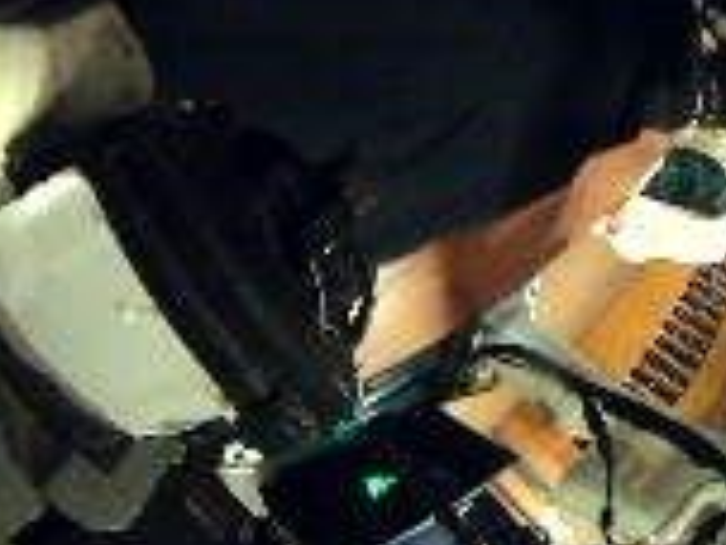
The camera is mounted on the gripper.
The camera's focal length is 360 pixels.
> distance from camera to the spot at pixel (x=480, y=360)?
~0.611 m
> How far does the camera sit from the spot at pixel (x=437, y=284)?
~0.309 m
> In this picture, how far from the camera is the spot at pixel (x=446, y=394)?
~0.652 m
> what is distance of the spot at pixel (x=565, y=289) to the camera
~2.972 m
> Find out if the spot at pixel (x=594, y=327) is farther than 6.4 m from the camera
No
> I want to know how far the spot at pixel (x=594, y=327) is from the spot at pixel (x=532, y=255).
~5.022 m
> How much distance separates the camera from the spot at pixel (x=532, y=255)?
~0.391 m
